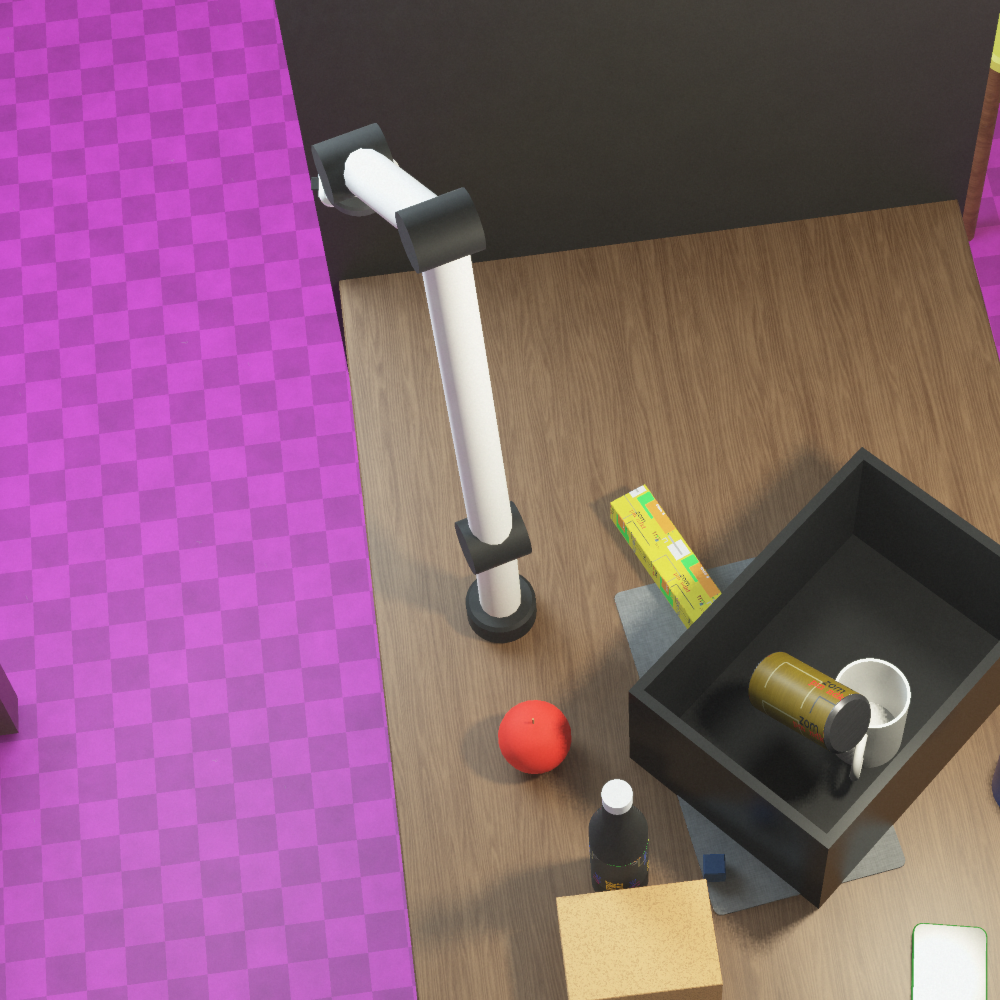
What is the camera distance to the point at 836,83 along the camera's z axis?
283.1cm

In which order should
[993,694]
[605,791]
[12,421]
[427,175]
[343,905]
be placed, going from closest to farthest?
[605,791] < [993,694] < [427,175] < [343,905] < [12,421]

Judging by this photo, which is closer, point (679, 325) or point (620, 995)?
point (620, 995)

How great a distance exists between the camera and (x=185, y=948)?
11.599 ft

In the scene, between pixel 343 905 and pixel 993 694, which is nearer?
pixel 993 694

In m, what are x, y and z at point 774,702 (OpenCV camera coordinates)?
(0.282, 0.208, 2.601)

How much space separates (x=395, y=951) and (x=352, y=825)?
0.655ft

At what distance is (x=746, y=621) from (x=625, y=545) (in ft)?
0.651

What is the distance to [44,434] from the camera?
396.0 cm

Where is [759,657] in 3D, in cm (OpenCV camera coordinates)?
(28.4, 17.3, 276.9)

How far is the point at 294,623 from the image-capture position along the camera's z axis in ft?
12.385

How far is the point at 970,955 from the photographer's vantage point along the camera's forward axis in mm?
2587

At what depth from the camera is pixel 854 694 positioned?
2557 millimetres

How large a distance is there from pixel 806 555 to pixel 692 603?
0.135 meters

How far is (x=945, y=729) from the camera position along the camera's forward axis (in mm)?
2578

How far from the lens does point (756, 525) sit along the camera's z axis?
2.853 metres

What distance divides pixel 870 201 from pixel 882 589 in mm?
515

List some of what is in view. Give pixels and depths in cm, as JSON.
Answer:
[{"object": "can", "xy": [809, 702], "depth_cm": 256.6}, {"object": "block", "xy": [714, 867], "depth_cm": 263.0}]
